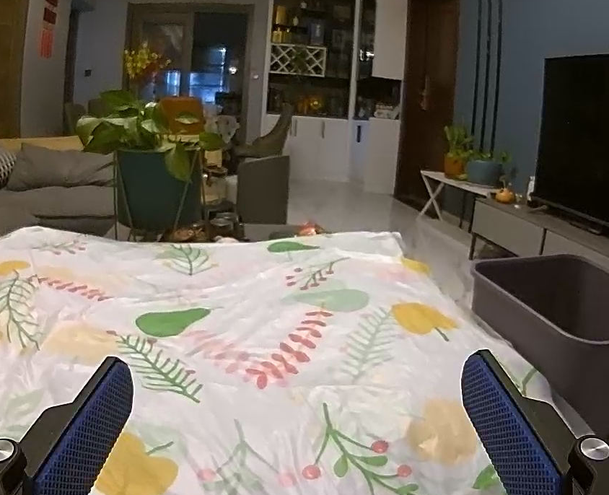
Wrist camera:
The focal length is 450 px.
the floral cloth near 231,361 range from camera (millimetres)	388
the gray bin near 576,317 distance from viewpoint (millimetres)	564
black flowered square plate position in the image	no black flowered square plate in view
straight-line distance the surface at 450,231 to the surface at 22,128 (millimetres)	3611
